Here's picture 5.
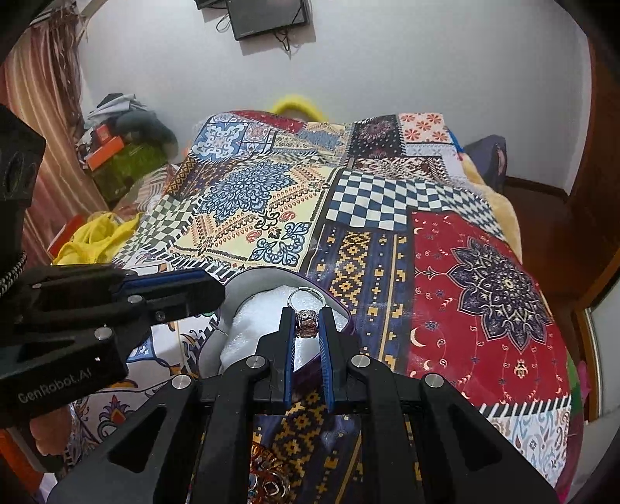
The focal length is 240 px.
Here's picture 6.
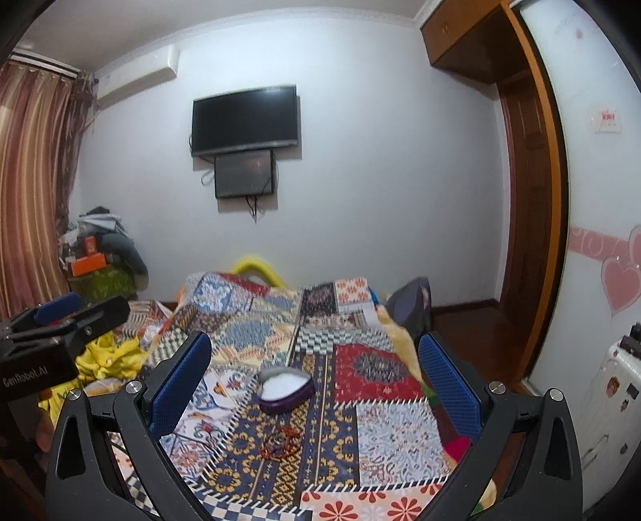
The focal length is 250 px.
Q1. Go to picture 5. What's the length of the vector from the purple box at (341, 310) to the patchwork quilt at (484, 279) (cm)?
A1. approx. 12.5 centimeters

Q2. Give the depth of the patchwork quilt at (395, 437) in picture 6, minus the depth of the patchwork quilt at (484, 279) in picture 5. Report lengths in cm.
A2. 11.0 centimeters

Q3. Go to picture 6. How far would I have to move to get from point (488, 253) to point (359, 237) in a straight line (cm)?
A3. approx. 117.7 centimeters

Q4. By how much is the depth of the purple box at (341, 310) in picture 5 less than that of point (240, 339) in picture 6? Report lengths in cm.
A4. 39.7 centimeters

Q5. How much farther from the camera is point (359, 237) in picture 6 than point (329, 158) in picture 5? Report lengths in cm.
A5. 115.7 centimeters

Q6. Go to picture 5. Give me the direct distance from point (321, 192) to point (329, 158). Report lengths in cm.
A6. approx. 26.3 centimeters

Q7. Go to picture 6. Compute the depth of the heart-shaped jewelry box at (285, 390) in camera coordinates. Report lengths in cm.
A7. approx. 37.3 centimeters

